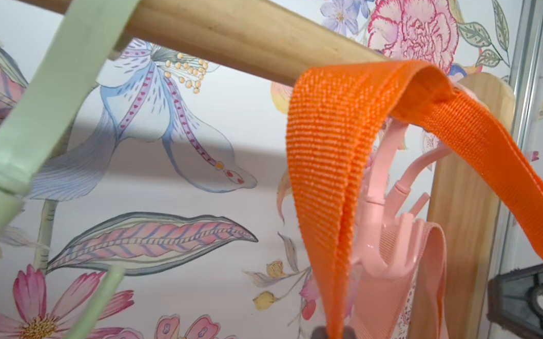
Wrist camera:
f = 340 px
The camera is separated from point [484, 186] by 21.1 cm.
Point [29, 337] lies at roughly 29.6 cm from the camera.
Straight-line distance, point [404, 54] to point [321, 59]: 32.5 cm.
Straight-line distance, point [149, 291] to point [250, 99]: 18.2 cm.
